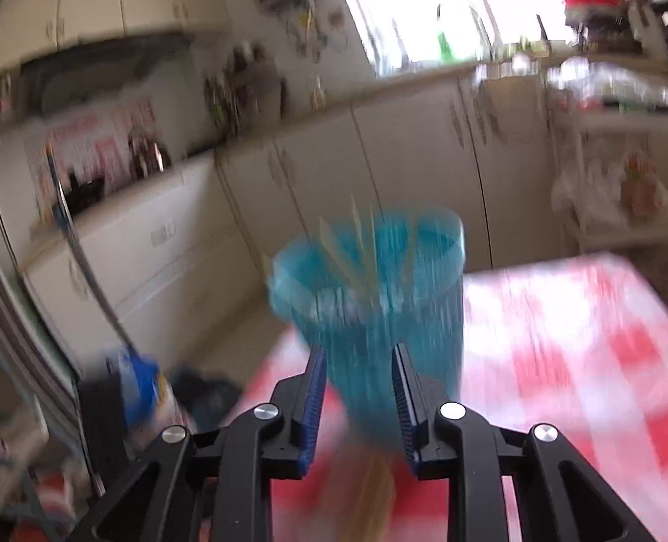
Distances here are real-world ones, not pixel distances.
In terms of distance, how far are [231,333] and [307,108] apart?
125.0 cm

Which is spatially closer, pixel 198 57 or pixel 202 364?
pixel 202 364

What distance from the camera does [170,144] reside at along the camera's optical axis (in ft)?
5.379

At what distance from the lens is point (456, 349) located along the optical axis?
18.4cm

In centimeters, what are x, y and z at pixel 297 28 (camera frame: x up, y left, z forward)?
(134.6, 23.5, 129.9)

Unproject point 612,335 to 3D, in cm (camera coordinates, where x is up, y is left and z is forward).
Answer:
(-6.5, -28.5, 21.3)

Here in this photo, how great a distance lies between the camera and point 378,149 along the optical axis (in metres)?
0.976

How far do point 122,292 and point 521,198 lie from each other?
1438 mm

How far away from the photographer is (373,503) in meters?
0.184

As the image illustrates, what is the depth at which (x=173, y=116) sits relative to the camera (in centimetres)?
163.0

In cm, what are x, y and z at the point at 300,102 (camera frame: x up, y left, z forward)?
(94.8, 20.4, 153.6)

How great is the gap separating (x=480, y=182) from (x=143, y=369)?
1.105 meters

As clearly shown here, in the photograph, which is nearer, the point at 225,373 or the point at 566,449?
the point at 566,449

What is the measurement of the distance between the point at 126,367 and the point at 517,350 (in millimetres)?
851

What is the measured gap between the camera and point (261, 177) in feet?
4.211

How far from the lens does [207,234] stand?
133.3 cm

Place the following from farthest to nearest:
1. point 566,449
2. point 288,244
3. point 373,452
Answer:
point 288,244 > point 373,452 > point 566,449

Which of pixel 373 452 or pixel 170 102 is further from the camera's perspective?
pixel 170 102

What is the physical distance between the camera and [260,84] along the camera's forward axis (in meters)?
1.541

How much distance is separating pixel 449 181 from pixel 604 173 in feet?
1.678

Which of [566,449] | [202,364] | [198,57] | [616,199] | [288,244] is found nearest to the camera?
[566,449]

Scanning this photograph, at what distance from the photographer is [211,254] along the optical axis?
1350 mm

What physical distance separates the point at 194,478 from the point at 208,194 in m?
1.451
